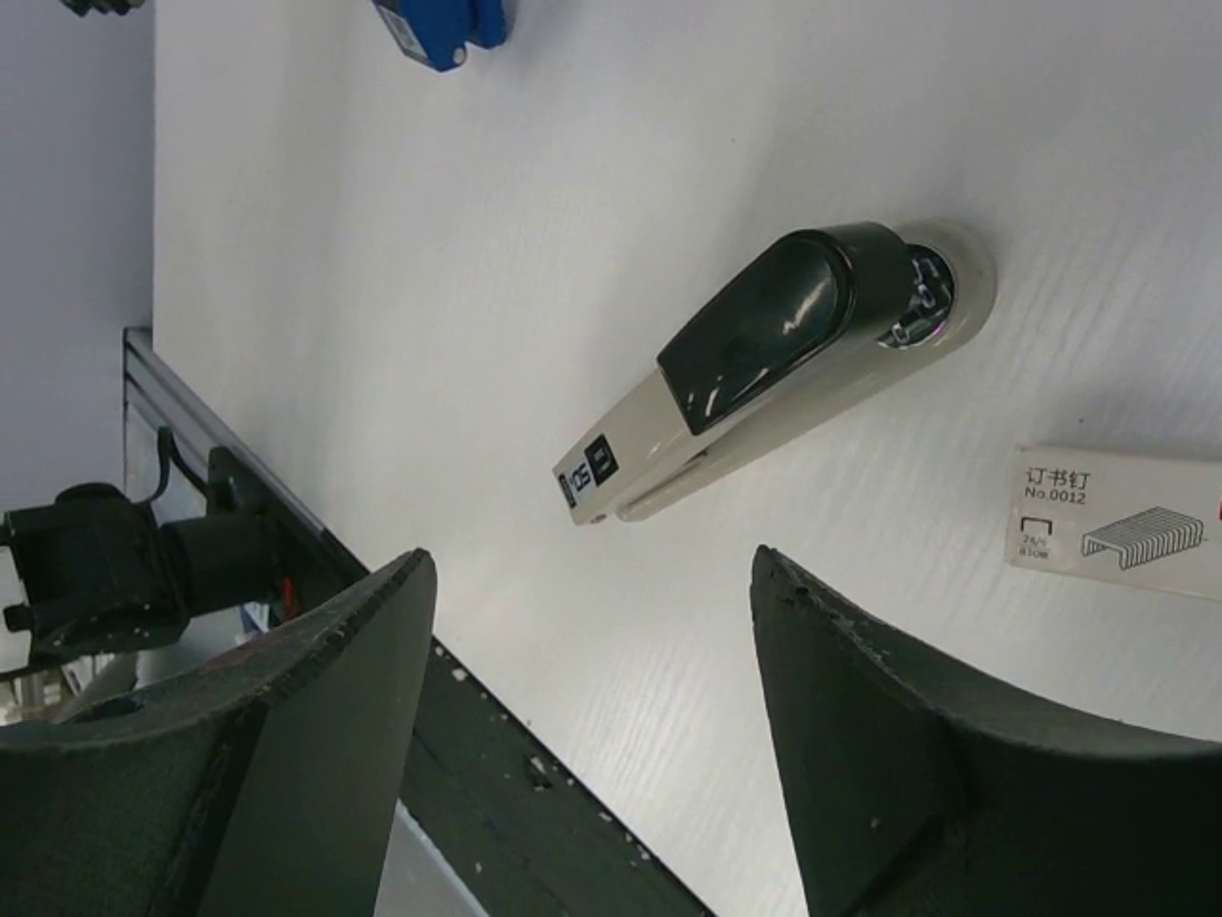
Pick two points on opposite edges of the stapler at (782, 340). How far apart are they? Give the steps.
Physical size ~ 14.2 cm
Opposite edges: (562, 460), (974, 237)
Apparent size = sqrt((974 - 562)**2 + (460 - 237)**2) = 468 px
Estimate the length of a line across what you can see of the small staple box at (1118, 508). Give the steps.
Physical size ~ 2.9 cm
Opposite edges: (1112, 581), (1124, 456)
Apparent size = sqrt((1124 - 1112)**2 + (581 - 456)**2) = 126 px
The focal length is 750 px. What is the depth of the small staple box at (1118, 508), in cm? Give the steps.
Depth = focal length * physical size / apparent size = 750 * 2.9 / 126 = 17.3 cm
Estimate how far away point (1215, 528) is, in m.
0.158
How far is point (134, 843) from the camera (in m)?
0.055
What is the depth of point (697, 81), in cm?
24.5
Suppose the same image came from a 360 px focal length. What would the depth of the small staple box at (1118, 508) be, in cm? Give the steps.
Depth = focal length * physical size / apparent size = 360 * 2.9 / 126 = 8.3 cm
